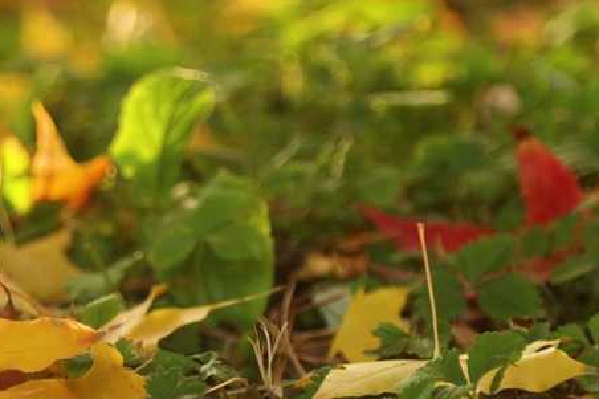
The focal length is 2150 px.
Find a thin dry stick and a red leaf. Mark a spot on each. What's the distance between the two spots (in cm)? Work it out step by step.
Thin dry stick: pixel (432, 296), depth ≈ 54.1 cm
Red leaf: pixel (537, 195), depth ≈ 60.7 cm
Offset across the image ≈ 4.9 cm
Depth offset = 60.7 - 54.1 = 6.6 cm
Straight-line distance = √(offset across the image² + depth offset²) = √(4.9² + 6.6²) = 8.2 cm
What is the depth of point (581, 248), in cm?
59.3
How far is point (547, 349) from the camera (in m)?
0.52
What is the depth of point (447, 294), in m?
0.57
